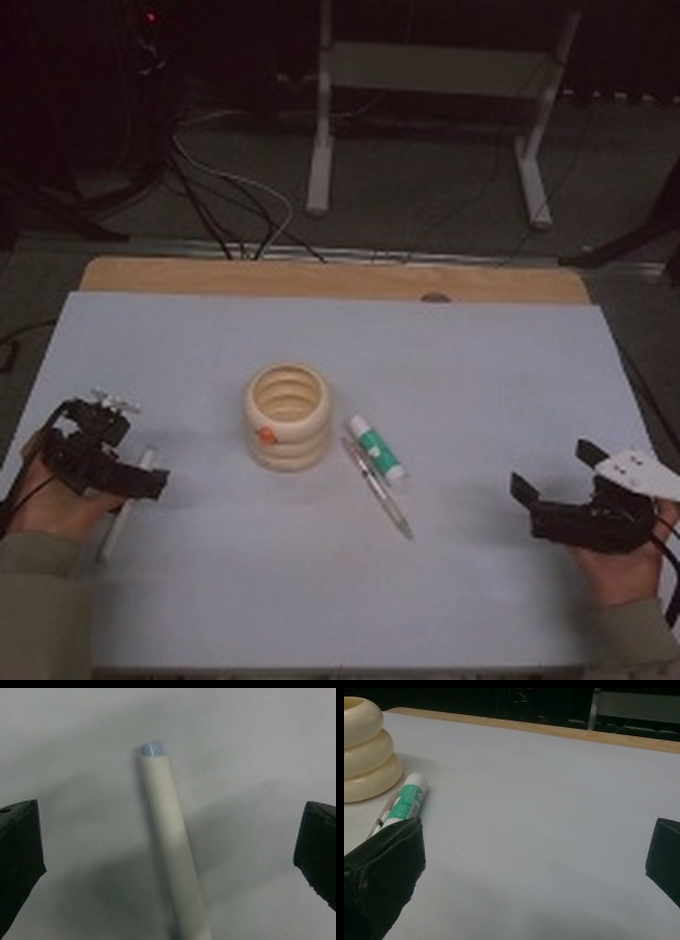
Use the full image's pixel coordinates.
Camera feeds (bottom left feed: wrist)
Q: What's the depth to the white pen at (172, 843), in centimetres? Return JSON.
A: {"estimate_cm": 13.0}
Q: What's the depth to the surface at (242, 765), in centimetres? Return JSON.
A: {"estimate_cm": 13.8}
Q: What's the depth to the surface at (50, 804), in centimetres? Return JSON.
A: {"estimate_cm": 13.2}
